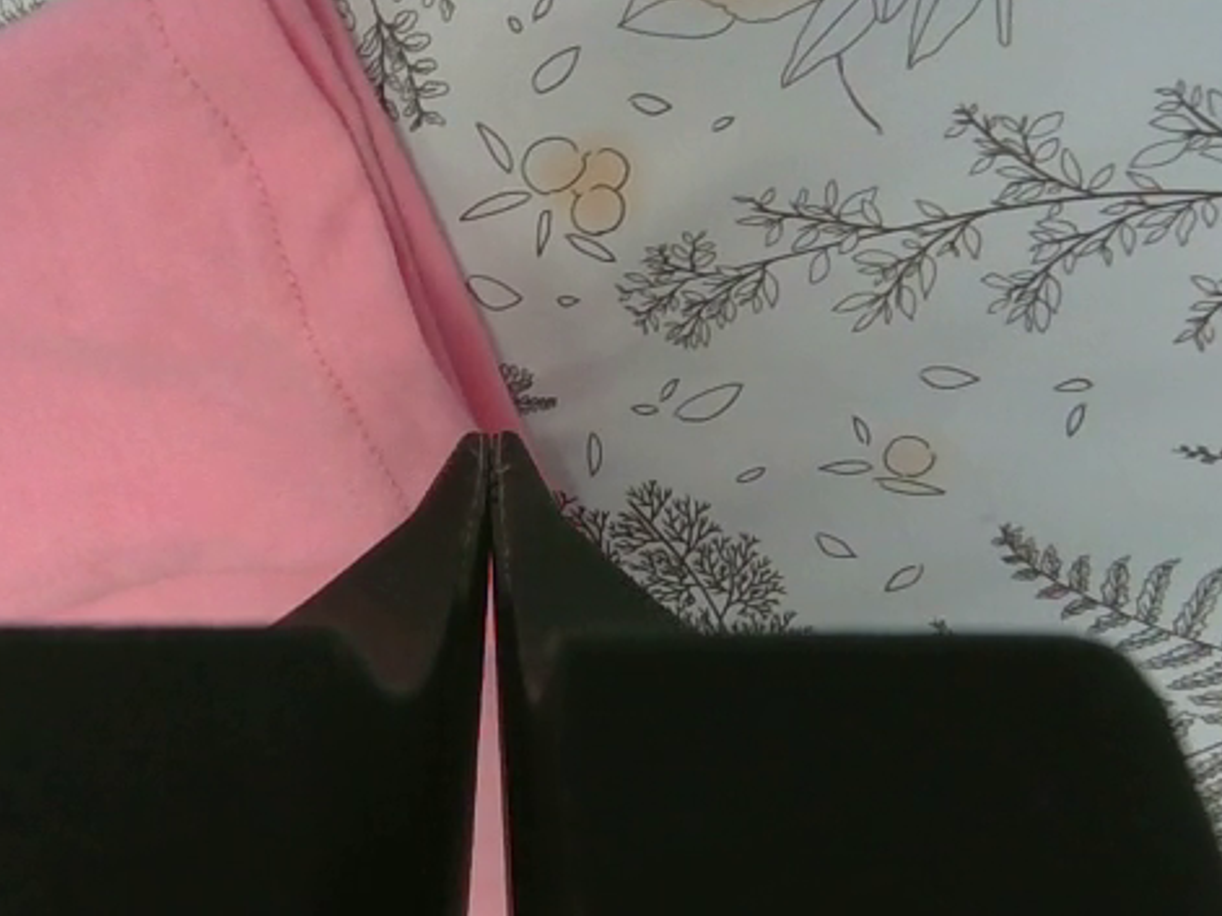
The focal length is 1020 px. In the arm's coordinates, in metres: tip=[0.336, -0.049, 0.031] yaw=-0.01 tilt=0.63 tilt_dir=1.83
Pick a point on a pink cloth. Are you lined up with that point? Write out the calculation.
Pink cloth: at (97, 333)
Spot straight below the gripper: (513, 411)
Gap right in the image: about -0.071 m
Gap up in the image: about 0.011 m
Image right, in the arm's axes = (cos(yaw), sin(yaw)) = (cos(-0.01), sin(-0.01)) = (1.000, -0.010)
Image up, in the arm's axes = (-sin(yaw), cos(yaw)) = (0.010, 1.000)
Move = gap right * image right + gap up * image up = -0.071 * (1.000, -0.010) + 0.011 * (0.010, 1.000) = (-0.071, 0.012) m
New position = tip + move = (0.336, -0.049) + (-0.071, 0.012) = (0.265, -0.037) m
Length of the move = sqrt((-0.071)^2 + 0.012^2) = 0.072 m
Lined up (within 0.02 m)? 0.072 >= 0.02, so no
